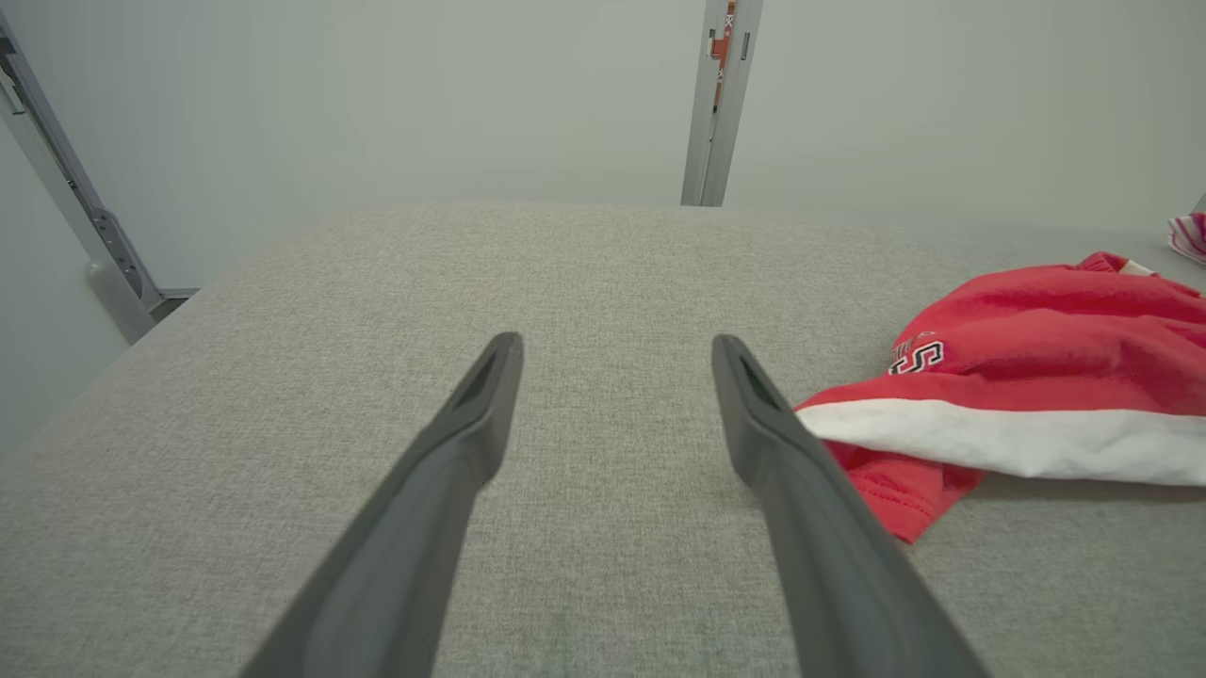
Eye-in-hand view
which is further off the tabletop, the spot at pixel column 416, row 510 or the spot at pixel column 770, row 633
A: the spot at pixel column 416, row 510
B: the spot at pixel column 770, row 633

A

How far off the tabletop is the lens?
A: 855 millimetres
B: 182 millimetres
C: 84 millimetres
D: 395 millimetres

B

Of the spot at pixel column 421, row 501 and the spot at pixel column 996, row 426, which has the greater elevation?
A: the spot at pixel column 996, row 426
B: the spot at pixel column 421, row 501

B

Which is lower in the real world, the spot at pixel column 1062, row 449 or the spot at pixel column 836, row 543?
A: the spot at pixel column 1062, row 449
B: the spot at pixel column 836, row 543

A

